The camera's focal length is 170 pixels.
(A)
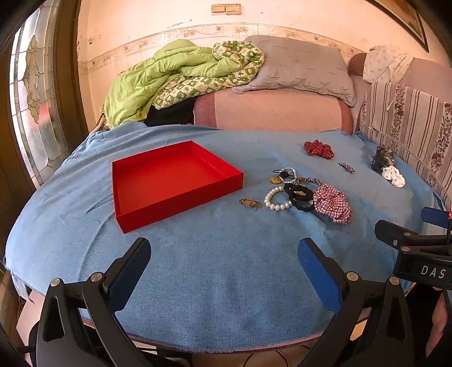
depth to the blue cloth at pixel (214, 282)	182 millimeters
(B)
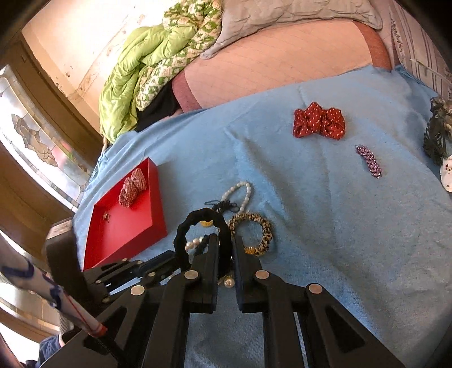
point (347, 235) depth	144 millimeters
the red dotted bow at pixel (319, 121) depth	215 millimeters
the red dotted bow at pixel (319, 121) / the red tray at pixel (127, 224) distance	412 millimeters
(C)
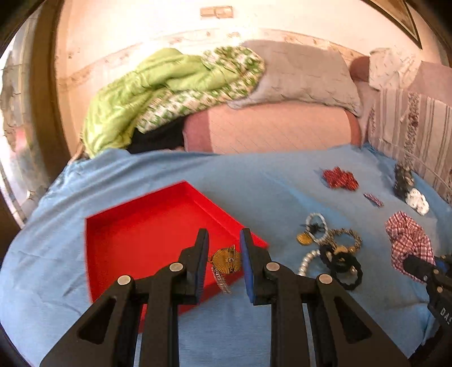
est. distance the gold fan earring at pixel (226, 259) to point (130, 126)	697 millimeters
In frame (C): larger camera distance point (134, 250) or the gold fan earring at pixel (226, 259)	Point (134, 250)
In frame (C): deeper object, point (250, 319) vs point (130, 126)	Point (130, 126)
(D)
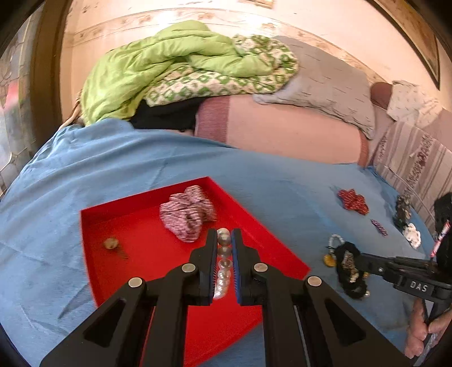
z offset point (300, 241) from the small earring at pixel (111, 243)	81 millimeters
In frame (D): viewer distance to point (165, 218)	238 millimeters
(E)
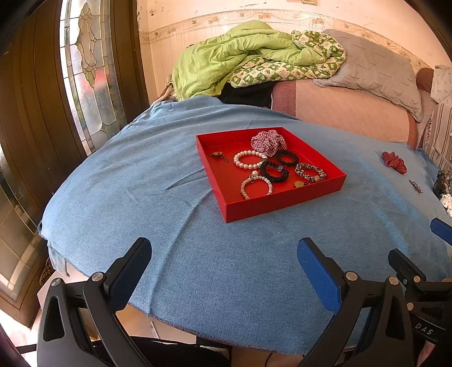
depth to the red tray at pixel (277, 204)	244 millimeters
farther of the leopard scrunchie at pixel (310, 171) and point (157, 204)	The leopard scrunchie at pixel (310, 171)
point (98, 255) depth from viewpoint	192 millimeters
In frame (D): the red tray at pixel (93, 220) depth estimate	206 millimeters
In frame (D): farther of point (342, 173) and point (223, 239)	Point (342, 173)
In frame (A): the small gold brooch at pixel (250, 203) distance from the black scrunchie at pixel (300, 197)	92 millimeters
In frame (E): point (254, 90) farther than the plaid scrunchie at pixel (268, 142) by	324 millimeters
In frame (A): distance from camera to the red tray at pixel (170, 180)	361 millimeters
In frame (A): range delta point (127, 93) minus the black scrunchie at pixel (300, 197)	357 millimeters
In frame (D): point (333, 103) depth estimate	538 millimeters
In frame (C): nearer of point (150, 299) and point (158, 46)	Point (150, 299)
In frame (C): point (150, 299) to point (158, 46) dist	1017 millimeters
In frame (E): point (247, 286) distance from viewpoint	168 millimeters
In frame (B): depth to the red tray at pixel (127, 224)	334 millimeters
